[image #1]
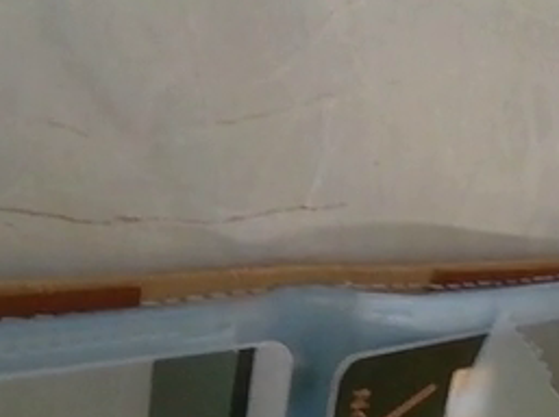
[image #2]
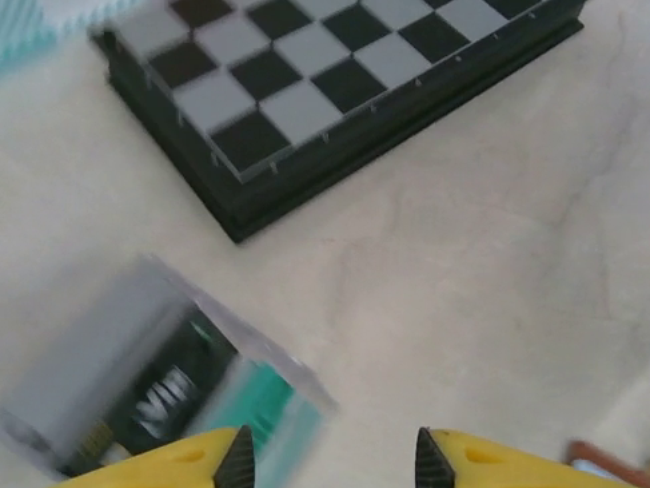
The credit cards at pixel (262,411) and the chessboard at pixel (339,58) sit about twenty-four centimetres from each other.
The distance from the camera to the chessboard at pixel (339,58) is thirty-six centimetres.
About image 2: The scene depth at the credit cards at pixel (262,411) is twenty-five centimetres.
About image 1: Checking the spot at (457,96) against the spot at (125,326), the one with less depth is the spot at (125,326).
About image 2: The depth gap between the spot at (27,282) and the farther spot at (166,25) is five centimetres.
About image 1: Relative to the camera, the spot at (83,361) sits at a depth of nine centimetres.
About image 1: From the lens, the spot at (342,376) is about ten centimetres away.
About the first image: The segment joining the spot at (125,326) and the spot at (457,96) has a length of five centimetres.
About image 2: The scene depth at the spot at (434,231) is thirty-five centimetres.
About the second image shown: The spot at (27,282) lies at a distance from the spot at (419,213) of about twenty-five centimetres.
